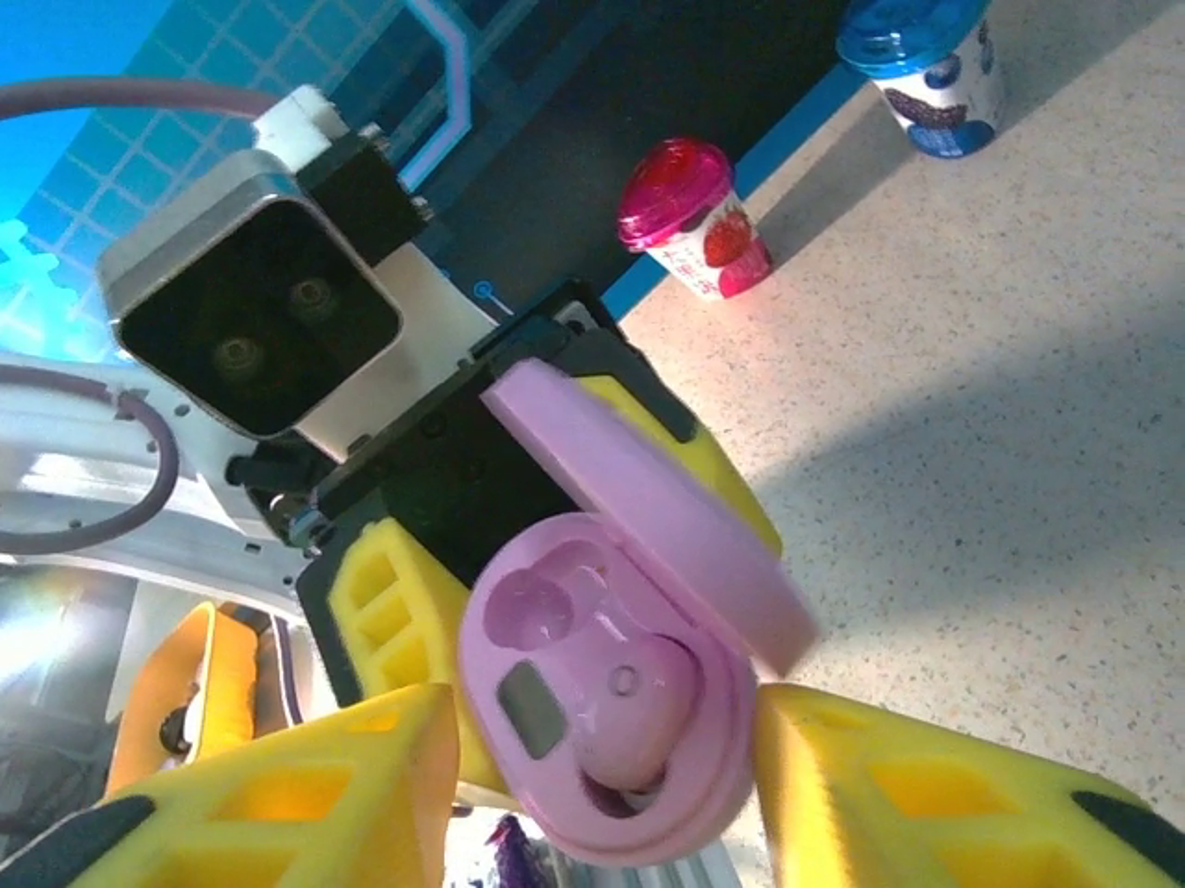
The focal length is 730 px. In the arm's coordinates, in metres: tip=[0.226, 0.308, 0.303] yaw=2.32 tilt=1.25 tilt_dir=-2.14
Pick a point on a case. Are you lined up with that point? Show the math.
Case: at (556, 740)
Spot straight below the gripper: (633, 733)
Offset right in the image ≈ -0.014 m
Offset up in the image ≈ 0.002 m
Image right, in the arm's axes = (cos(yaw), sin(yaw)) = (cos(2.32), sin(2.32)) = (-0.681, 0.732)
Image up, in the arm's axes = (-sin(yaw), cos(yaw)) = (-0.732, -0.681)
Move = offset right × image right + offset up × image up = -0.014 × (-0.681, 0.732) + 0.002 × (-0.732, -0.681) = (0.008, -0.012) m
New position = tip + move = (0.226, 0.308) + (0.008, -0.012) = (0.234, 0.296) m
Distance to move = √(0.008² + (-0.012)²) = 0.014 m
Lined up (within 0.02 m)? 0.014 < 0.02, so yes
